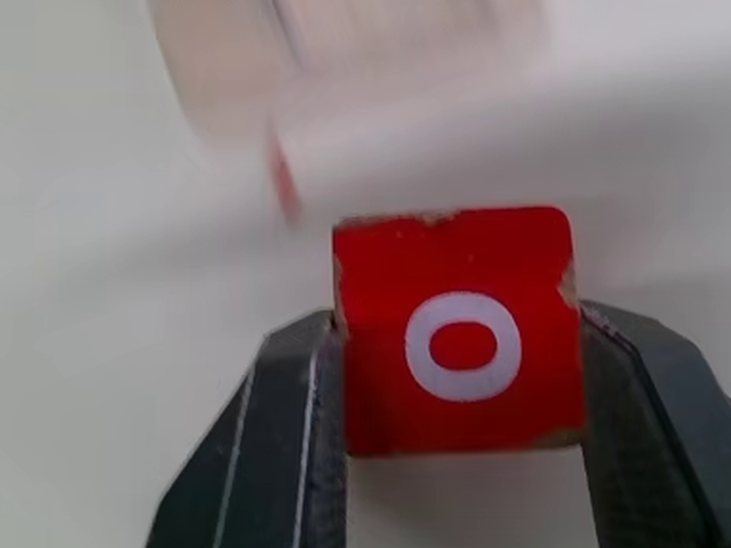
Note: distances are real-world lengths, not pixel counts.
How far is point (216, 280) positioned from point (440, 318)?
36 mm

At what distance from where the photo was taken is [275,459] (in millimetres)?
67

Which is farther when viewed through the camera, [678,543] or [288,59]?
[288,59]

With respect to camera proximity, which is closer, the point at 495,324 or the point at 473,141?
the point at 495,324

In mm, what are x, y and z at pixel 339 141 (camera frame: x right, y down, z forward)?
(-4, -21, 118)

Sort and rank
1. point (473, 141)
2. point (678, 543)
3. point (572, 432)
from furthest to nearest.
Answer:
point (473, 141), point (572, 432), point (678, 543)

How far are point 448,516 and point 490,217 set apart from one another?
1.55 inches

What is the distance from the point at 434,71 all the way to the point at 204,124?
0.038 metres

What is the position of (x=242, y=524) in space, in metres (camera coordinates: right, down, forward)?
(-0.010, 0.021, 0.062)

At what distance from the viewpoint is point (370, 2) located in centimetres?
12.3

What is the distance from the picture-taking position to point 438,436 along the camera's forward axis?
0.300ft

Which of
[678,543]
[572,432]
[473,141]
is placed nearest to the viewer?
[678,543]

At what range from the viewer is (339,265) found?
0.322 feet

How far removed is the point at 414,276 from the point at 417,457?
2.5cm

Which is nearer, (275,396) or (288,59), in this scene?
(275,396)

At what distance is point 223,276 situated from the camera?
0.111m

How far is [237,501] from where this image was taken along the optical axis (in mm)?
64

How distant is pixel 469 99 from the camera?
4.75 inches

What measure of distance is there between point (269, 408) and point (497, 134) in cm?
6.5

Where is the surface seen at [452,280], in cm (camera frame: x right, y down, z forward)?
(1.1, 0.1, 9.6)

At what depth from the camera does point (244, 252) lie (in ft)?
0.367

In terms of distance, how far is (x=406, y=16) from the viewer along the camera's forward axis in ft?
0.401

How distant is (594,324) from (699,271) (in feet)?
0.095
